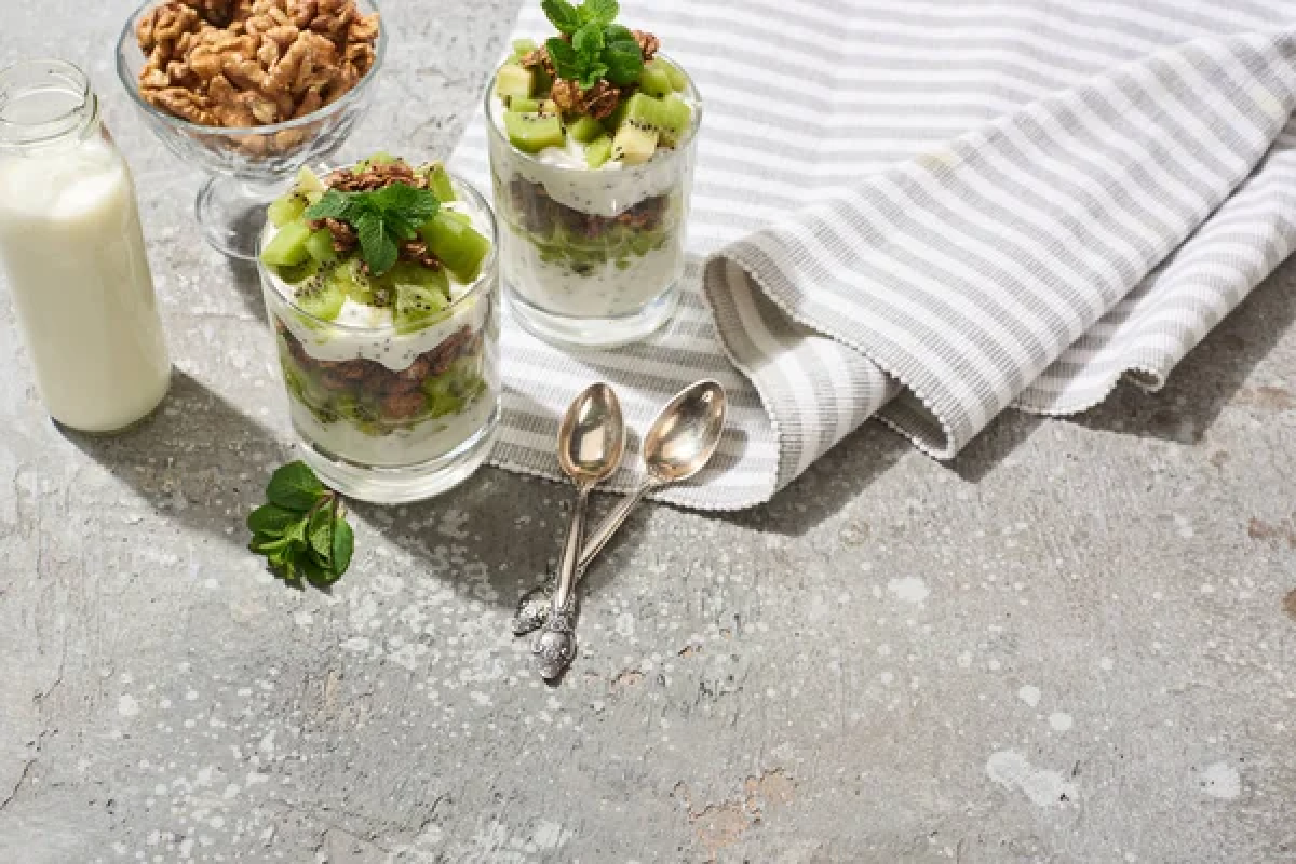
the glass of layered dessert at (385, 327) width (real): 7 cm
larger_object the glass of layered dessert at (385, 327) or the mint sprig at (379, 219): the glass of layered dessert
the white yogurt layer at (379, 320) est. width: 6 cm
the mint sprig at (379, 219) depth estimate: 71 cm
